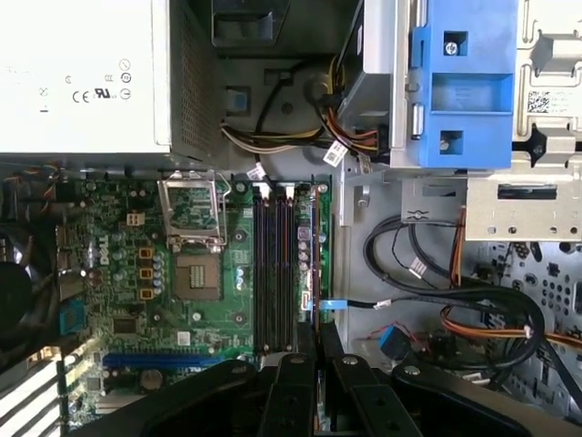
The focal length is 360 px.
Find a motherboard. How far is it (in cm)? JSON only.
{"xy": [203, 269], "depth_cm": 32.3}
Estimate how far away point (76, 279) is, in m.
0.32
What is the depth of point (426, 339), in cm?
32.4
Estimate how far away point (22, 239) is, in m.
0.24
